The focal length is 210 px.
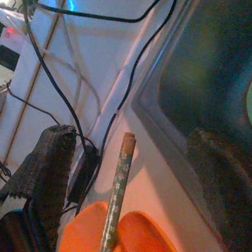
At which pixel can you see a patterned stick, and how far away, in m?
(117, 196), 0.130 m

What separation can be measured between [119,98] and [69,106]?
126mm

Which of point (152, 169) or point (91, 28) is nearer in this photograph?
point (152, 169)

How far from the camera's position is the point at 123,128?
0.424 meters

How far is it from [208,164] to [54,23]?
39.7 cm

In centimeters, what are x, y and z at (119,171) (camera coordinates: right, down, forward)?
(-0.4, 2.9, 13.0)

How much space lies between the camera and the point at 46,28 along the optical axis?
384 mm

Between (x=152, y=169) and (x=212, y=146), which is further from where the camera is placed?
(x=152, y=169)

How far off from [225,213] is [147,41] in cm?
42.1

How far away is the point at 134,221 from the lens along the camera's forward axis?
0.196 metres

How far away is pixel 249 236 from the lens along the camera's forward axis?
0.212ft

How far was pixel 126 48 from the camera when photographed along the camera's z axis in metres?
0.445

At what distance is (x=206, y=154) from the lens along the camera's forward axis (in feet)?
0.289

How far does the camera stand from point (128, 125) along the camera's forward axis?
0.404 metres

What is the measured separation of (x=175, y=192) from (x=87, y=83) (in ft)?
1.046

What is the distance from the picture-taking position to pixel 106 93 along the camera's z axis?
1.563ft

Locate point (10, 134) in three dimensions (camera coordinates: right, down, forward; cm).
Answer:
(-26.0, 2.0, 46.0)

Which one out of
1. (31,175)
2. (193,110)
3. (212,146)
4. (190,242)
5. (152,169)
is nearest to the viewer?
(31,175)
